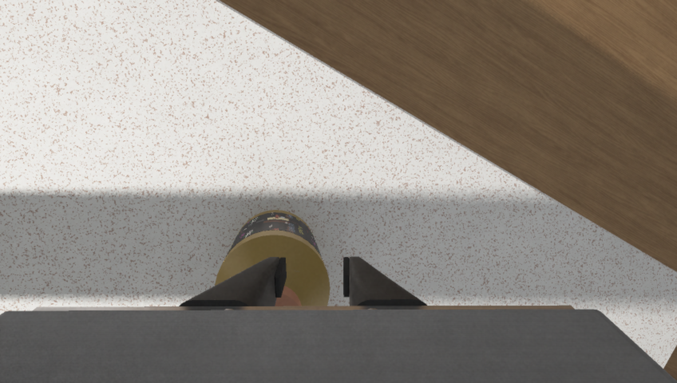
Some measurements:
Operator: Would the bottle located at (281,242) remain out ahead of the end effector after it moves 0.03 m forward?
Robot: Yes.
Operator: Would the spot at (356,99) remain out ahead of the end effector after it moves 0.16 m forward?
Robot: Yes.
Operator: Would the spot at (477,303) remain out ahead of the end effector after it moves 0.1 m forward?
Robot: Yes.
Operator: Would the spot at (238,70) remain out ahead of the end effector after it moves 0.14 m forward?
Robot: Yes.
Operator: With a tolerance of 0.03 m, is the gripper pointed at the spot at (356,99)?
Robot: No.
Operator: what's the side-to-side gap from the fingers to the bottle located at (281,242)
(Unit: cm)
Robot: Left: 2.4 cm.
